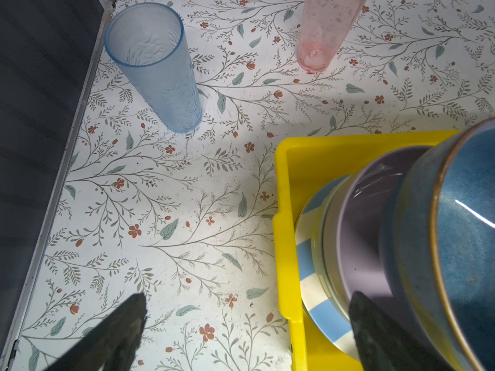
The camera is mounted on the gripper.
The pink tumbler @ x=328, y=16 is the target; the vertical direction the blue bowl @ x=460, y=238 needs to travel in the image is up.
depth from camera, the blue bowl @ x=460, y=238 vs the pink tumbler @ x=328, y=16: closer
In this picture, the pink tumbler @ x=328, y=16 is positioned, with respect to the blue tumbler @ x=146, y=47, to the right.
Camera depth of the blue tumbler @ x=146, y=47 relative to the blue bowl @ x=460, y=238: farther.
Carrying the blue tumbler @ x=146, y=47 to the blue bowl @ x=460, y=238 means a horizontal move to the right in the frame.
